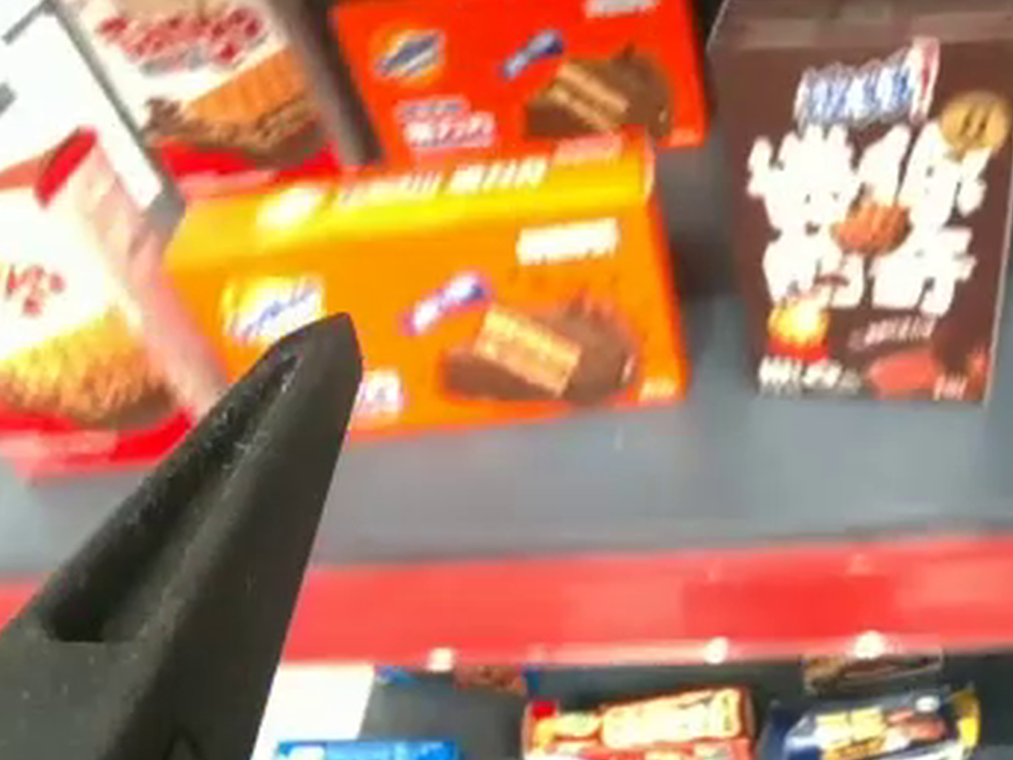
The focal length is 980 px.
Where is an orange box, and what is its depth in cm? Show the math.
Position in the image: (422, 293)
Opposite edges: (208, 329), (669, 268)
Size in the image = √((669 − 208)² + (329 − 268)²) = 465 px
True size ≈ 17.2 cm
Distance = focal length × true size / size in the image = 980 × 17.2 / 465 = 36.2 cm
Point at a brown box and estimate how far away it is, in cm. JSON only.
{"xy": [873, 190], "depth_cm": 30.5}
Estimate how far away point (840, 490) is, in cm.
34.9
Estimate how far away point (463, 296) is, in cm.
34.9
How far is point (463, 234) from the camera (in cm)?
33.0
